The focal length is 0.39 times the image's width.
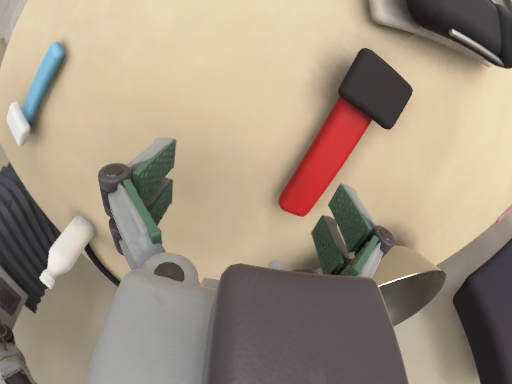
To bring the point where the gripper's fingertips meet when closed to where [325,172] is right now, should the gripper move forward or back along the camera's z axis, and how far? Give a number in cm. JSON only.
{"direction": "forward", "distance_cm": 8.3}

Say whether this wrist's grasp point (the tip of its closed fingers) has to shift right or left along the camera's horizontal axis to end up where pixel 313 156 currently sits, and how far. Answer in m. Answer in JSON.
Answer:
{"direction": "right", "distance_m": 0.066}

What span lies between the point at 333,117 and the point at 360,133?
36 mm

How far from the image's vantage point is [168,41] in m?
0.161

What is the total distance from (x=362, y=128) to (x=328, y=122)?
39 mm

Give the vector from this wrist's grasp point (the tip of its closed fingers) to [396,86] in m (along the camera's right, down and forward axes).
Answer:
(0.140, -0.104, 0.006)

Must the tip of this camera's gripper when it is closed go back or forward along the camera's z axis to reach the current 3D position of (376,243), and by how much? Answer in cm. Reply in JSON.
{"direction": "back", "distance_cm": 5.2}

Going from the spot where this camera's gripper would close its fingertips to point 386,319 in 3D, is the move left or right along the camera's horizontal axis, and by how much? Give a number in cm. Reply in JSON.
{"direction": "right", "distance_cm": 2.5}

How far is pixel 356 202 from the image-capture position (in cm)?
11.2

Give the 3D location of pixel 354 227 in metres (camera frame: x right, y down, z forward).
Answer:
(0.057, 0.021, 0.105)

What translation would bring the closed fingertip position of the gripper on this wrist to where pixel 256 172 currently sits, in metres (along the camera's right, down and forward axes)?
(0.003, -0.025, 0.117)

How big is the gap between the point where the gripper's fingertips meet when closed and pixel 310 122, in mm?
130

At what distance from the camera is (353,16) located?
138 millimetres

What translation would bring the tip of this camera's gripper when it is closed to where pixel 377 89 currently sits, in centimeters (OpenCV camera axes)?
(11.7, -9.7, 1.0)

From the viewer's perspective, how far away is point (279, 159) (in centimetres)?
24.2

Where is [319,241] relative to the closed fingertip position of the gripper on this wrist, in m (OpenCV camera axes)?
(0.049, 0.036, 0.003)

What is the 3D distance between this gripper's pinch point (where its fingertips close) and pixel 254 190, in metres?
0.133

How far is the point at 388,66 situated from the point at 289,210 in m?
0.203

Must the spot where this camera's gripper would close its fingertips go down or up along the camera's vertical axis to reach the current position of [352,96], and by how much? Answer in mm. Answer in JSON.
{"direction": "up", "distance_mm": 88}

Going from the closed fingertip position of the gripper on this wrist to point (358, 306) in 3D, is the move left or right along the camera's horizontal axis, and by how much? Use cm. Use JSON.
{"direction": "right", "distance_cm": 1.9}
